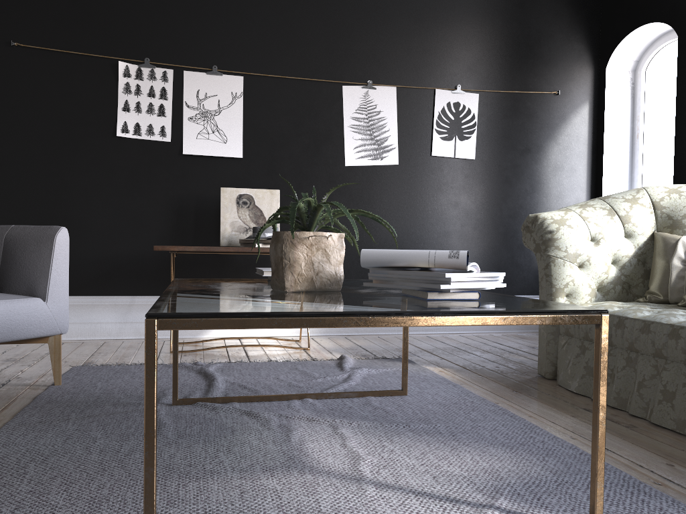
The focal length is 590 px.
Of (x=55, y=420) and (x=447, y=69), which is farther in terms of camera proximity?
(x=447, y=69)

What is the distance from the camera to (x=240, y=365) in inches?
140

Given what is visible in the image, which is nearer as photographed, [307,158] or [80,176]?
[80,176]

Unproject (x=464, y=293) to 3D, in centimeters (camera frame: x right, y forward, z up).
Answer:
(34, 168, -7)

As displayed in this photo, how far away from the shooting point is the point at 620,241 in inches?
133

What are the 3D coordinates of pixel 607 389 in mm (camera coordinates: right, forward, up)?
(1244, 2788, -565)

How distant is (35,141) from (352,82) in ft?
8.09

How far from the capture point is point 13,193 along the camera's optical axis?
170 inches

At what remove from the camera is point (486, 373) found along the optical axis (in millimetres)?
3452

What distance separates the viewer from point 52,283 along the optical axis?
2.90 metres

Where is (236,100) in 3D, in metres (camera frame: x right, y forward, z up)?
(-0.84, 4.69, 1.33)

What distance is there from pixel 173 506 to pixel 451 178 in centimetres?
407

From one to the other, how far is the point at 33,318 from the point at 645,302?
3.10 meters

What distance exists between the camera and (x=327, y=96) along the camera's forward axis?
15.9 ft

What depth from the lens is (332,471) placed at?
1865 mm

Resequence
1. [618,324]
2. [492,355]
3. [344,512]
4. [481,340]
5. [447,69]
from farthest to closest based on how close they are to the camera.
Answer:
[447,69] → [481,340] → [492,355] → [618,324] → [344,512]

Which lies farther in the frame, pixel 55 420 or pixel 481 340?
pixel 481 340

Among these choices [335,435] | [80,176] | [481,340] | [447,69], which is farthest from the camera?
[447,69]

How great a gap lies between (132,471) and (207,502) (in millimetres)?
351

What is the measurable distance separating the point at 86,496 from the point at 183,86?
3.62 m

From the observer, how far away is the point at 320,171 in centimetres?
487

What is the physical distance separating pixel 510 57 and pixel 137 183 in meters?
3.35

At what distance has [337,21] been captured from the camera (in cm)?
486
